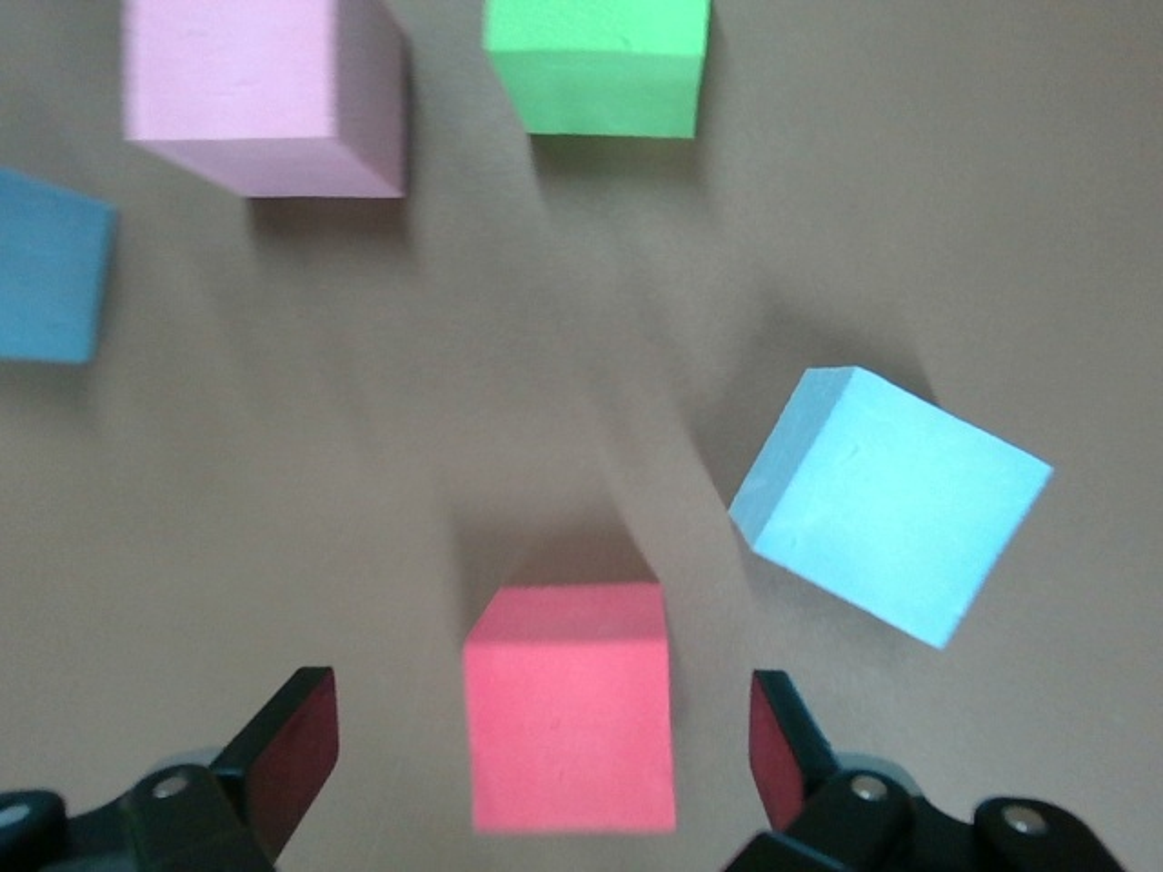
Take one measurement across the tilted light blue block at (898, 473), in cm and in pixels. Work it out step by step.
True span ~ 5.9 cm
Edges: (834, 595), (935, 406)
Apparent span = sqrt((935 - 834)**2 + (595 - 406)**2) = 214 px
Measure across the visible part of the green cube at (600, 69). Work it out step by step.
True span ~ 5.9 cm
Edges: (495, 69), (702, 69)
Apparent span = 702 - 495 = 207 px
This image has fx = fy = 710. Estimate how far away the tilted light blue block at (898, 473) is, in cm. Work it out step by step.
Distance from the camera = focal length * true span / apparent span = 710 * 5.9 / 214 = 19.6 cm
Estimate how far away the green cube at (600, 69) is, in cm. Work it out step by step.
Distance from the camera = focal length * true span / apparent span = 710 * 5.9 / 207 = 20.2 cm
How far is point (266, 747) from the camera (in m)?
0.118
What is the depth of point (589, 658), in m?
0.206
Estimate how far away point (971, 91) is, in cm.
23.9
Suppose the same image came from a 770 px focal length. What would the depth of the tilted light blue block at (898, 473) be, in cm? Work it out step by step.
Distance from the camera = focal length * true span / apparent span = 770 * 5.9 / 214 = 21.2 cm
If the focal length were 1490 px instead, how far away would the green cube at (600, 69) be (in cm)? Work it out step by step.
Distance from the camera = focal length * true span / apparent span = 1490 * 5.9 / 207 = 42.5 cm
